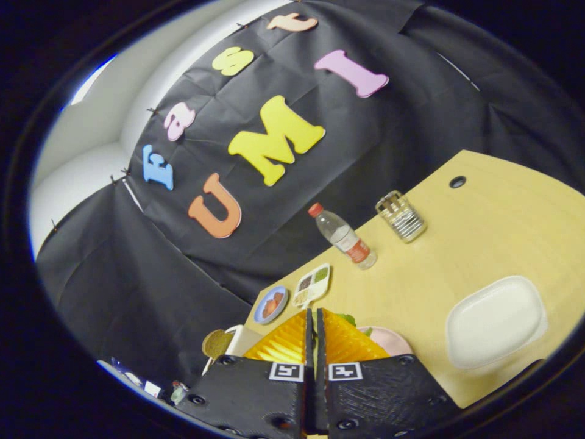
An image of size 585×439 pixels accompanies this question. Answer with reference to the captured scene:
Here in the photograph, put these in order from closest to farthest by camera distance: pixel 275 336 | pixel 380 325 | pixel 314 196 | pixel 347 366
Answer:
1. pixel 347 366
2. pixel 275 336
3. pixel 380 325
4. pixel 314 196

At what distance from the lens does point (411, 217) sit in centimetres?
40.2

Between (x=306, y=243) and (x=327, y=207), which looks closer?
(x=327, y=207)

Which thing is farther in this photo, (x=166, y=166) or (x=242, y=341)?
(x=166, y=166)

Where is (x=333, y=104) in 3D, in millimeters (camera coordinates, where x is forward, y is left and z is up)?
(654, -144, 537)

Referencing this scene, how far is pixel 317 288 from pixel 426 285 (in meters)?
0.351

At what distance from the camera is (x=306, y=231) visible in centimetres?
90.1

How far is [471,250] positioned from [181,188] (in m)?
1.246

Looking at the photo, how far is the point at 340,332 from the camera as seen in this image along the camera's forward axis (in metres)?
0.097

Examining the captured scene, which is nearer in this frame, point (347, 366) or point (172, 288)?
point (347, 366)

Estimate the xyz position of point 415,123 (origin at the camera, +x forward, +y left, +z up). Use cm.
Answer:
(59.3, -48.2, 46.4)

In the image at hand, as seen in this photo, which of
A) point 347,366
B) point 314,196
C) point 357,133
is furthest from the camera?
point 314,196

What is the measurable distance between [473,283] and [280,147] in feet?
2.727

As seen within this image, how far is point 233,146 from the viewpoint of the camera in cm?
82.5

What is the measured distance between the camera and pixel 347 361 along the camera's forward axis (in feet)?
0.222

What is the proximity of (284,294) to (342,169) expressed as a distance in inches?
23.85

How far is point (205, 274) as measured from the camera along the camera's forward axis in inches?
43.22

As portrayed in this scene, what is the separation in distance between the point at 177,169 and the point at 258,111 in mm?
584

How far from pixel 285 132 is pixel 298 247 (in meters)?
0.609

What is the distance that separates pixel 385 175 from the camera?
0.727 metres

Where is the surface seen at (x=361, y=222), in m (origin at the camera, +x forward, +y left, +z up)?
(0.830, -0.301, -0.017)

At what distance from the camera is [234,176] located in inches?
34.88

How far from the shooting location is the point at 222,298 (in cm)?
106.3
